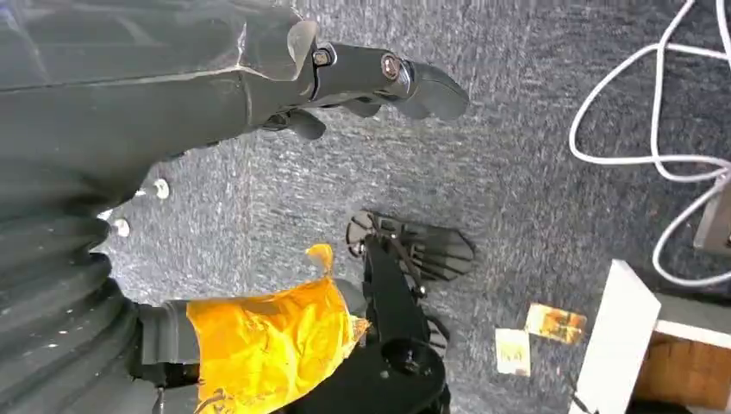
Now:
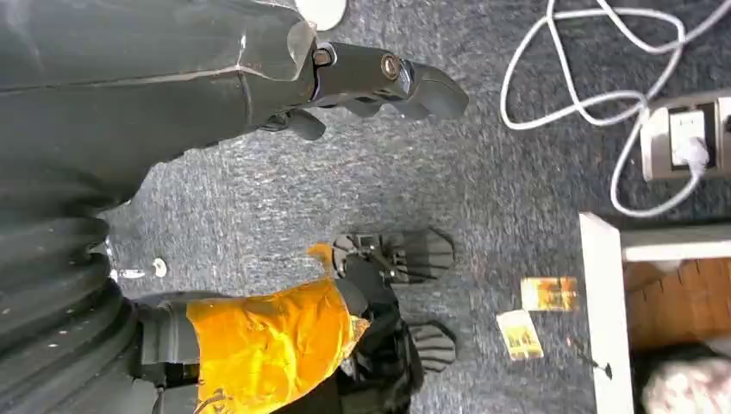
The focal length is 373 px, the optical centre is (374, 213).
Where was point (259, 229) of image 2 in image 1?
[275, 180]
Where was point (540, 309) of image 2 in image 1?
[541, 334]
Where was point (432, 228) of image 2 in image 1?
[458, 231]
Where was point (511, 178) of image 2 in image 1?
[556, 204]
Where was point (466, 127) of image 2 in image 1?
[526, 138]
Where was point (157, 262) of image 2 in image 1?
[160, 183]
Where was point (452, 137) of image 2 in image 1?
[508, 145]
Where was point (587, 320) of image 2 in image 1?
[582, 357]
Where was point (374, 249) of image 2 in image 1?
[393, 237]
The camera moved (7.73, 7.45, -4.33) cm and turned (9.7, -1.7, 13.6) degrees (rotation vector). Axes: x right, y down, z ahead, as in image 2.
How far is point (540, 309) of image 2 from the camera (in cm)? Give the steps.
In image 1: (541, 334)
Lens distortion: small
Corrected for the turn = (541, 334) rotated by (-9.7, 1.7, -13.6) degrees = (599, 361)
Shift in x = 599 - 540 = 59 px
Pixels from centre = 599 - 374 = 225 px
Depth = (focal length · move right - pixels from centre · move ahead) / shift = (373 · 7.73 - 225 · (-4.33)) / 59 = (2883.29 - (-974.25)) / 59 = 3857.54 / 59 = 65.4 cm
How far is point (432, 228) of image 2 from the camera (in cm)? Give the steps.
In image 1: (458, 231)
Lens distortion: small
Corrected for the turn = (458, 231) rotated by (-9.7, 1.7, -13.6) degrees = (481, 273)
Shift in x = 481 - 432 = 49 px
Pixels from centre = 481 - 374 = 107 px
Depth = (focal length · move right - pixels from centre · move ahead) / shift = (373 · 7.73 - 107 · (-4.33)) / 49 = (2883.29 - (-463.31)) / 49 = 3346.6 / 49 = 68.3 cm
